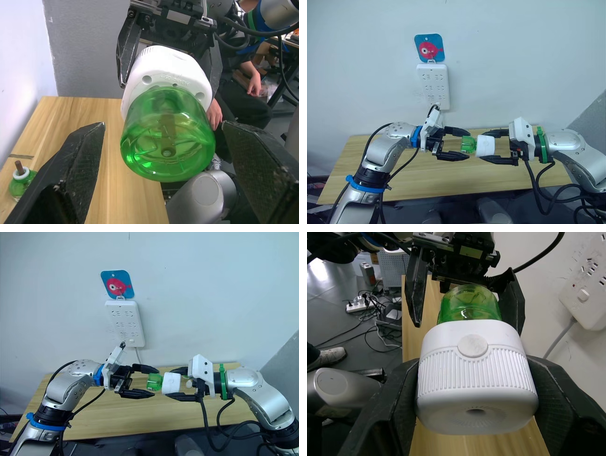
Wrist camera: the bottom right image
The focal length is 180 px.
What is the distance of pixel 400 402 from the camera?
6.3 centimetres

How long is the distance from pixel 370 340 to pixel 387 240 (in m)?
1.083

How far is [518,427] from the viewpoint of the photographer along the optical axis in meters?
0.091

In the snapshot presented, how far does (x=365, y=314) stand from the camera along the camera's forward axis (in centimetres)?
135.3

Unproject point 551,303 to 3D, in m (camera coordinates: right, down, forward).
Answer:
(0.181, -0.080, 0.350)

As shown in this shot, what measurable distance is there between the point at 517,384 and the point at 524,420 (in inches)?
1.04

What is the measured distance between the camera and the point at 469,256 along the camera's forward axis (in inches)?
6.13

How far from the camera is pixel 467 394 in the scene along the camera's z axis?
0.064m

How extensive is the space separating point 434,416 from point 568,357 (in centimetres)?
33.0

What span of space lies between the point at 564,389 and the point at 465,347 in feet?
0.125

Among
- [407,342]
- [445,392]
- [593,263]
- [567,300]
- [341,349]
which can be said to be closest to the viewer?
[445,392]

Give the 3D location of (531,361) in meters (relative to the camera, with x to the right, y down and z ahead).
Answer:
(0.035, 0.008, 0.086)

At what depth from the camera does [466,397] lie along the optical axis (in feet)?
0.212

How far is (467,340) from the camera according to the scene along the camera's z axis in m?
0.076

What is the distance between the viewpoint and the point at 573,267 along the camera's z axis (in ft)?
0.971

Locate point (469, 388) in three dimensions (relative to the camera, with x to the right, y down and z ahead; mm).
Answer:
(4, 16, 65)

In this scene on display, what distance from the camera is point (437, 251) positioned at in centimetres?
15.2

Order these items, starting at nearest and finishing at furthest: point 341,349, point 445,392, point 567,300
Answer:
point 445,392 < point 567,300 < point 341,349

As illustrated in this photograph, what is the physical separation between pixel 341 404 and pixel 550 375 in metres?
0.387

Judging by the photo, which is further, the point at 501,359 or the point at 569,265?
the point at 569,265

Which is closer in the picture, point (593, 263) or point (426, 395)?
point (426, 395)

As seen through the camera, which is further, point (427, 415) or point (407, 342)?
point (407, 342)

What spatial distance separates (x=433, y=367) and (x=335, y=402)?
0.351 meters
